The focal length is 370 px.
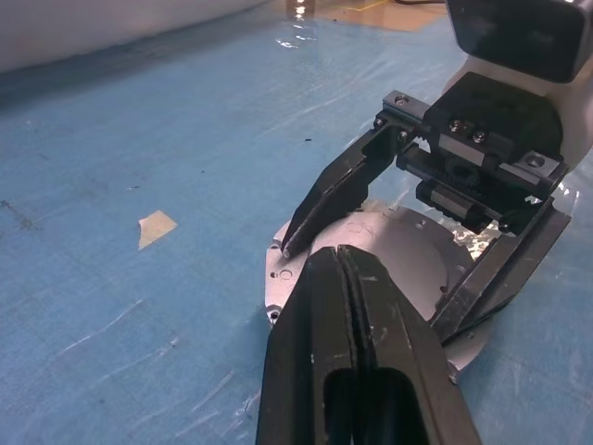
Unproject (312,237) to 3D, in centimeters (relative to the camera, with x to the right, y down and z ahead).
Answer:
(0.7, 0.5, 15.8)

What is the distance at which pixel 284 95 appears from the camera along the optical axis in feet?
1.344

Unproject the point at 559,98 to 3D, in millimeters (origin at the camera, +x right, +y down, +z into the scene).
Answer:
(100, -49, 136)

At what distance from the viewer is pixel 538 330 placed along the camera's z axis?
0.178 m

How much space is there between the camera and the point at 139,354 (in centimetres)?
17.0

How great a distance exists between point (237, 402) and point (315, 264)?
102 millimetres

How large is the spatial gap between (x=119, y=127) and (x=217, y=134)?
0.334 ft

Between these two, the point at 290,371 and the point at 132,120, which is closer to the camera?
the point at 290,371

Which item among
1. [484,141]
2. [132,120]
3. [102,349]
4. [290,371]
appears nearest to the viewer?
[290,371]

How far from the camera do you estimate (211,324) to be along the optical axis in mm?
183

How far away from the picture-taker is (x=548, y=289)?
0.198 meters

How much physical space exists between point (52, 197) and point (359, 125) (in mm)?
269

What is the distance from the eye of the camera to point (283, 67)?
18.93 inches

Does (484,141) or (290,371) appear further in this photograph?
(484,141)

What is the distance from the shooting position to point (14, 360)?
169 millimetres

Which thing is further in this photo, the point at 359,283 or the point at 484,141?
the point at 484,141

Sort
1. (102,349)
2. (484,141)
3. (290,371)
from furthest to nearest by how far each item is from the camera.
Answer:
(102,349), (484,141), (290,371)

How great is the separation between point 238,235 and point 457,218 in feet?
0.421

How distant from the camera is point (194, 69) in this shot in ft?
1.571

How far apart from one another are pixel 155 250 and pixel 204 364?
0.084 m

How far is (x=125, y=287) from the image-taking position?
199 millimetres

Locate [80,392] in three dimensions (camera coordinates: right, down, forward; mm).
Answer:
(-94, 72, 157)

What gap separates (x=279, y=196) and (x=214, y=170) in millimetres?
65
